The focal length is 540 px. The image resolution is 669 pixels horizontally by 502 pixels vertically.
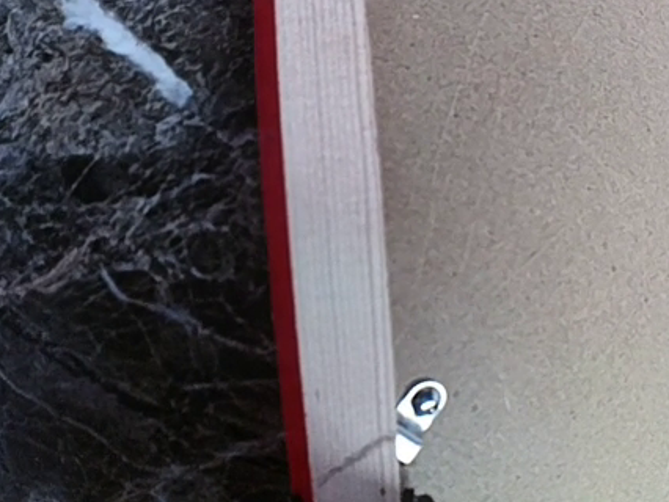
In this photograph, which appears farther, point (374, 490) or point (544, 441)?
point (544, 441)

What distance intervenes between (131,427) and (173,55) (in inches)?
2.69

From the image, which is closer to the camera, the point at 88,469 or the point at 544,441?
the point at 88,469

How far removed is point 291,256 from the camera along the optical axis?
84 mm

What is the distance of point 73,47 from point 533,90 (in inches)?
3.61

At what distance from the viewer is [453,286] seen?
10.3 centimetres

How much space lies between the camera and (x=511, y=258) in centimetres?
10.6

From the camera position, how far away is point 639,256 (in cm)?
11.4

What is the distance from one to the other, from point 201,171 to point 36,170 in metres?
0.030

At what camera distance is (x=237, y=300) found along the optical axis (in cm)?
9.6

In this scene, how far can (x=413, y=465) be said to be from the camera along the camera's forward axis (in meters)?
0.103

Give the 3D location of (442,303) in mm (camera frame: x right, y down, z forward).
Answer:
(21, 10, 103)

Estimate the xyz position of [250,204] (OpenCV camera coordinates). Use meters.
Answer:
(-0.015, -0.008, 0.096)

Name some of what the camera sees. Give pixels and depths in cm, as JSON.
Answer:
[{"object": "pale rail", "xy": [332, 217], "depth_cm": 8.5}, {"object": "metal clip", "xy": [418, 416], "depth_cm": 10.3}]

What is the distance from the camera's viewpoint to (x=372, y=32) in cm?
9.7

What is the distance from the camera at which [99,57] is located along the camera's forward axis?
8.6 centimetres

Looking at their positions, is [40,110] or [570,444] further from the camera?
[570,444]

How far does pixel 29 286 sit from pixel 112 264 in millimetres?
16
